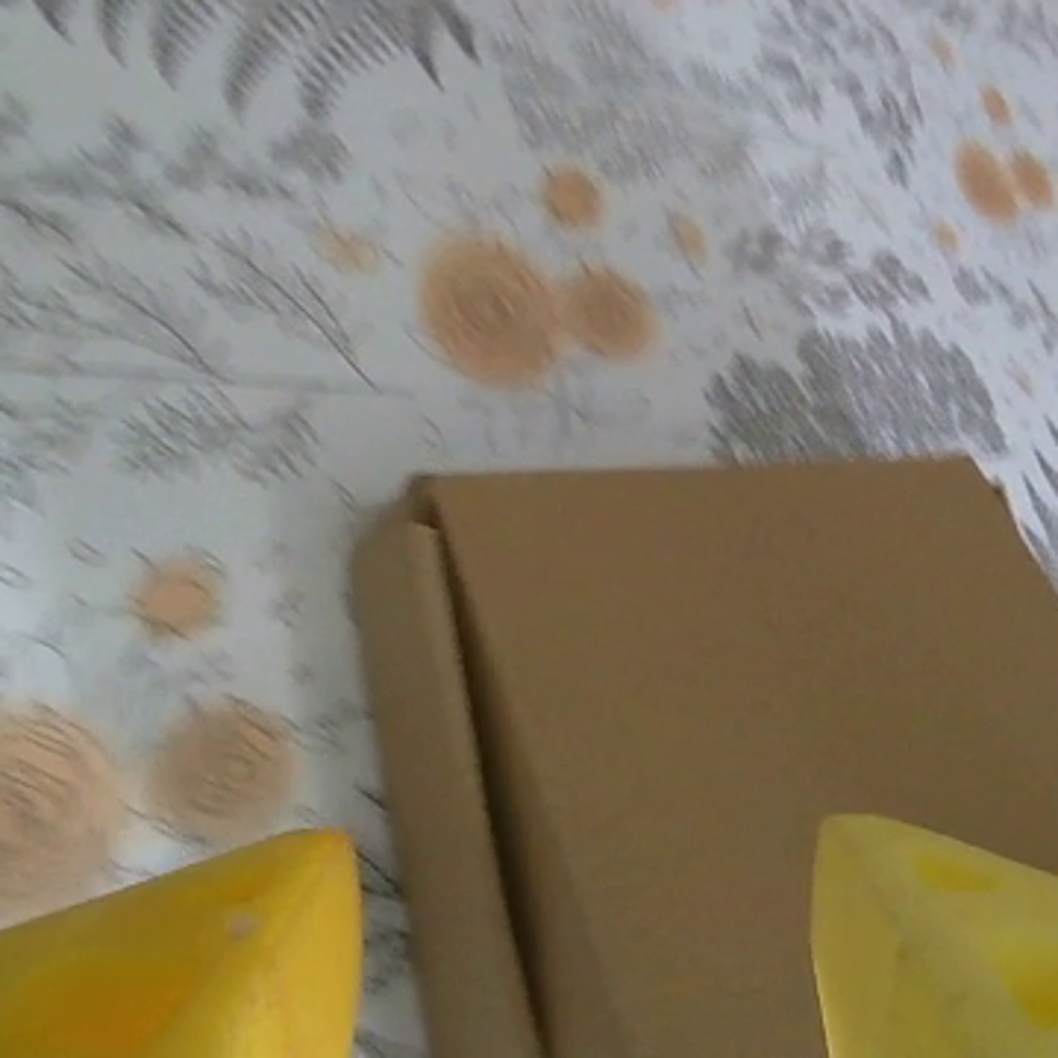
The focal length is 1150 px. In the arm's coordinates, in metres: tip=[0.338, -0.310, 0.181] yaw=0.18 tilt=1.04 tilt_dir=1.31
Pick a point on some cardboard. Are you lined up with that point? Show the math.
Cardboard: at (639, 677)
Where the gripper would land if lowered straight down: (91, 952)
Error right in the picture ≈ 0.087 m
Error up in the picture ≈ 0.052 m
Picture right, in the arm's axes = (cos(yaw), sin(yaw)) = (cos(0.18), sin(0.18)) = (0.984, 0.179)
Picture up, in the arm's axes = (-sin(yaw), cos(yaw)) = (-0.179, 0.984)
Move = error right × picture right + error up × picture up = 0.087 × (0.984, 0.179) + 0.052 × (-0.179, 0.984) = (0.076, 0.067) m
New position = tip + move = (0.338, -0.310) + (0.076, 0.067) = (0.414, -0.243) m
Length of the move = √(0.076² + 0.067²) = 0.101 m
Lined up (within 0.02 m)? 0.101 ≥ 0.02, so no
